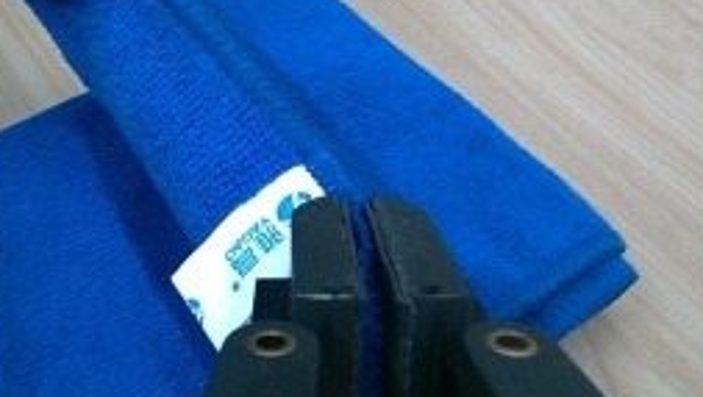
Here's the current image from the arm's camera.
Operator: Say how far the label at (251, 251) is from the cloth at (173, 101).
Robot: 1.5 in
Operator: Give me the range from the camera to the label at (251, 251).
Robot: 3.7 in
Operator: what depth is the cloth at (173, 101) at
Robot: 4.4 in
Operator: Is it the case that pixel (195, 79) lies farther from the camera than pixel (440, 48)?
Robot: no
Operator: Give me the depth of pixel (145, 265).
Robot: 6.2 in
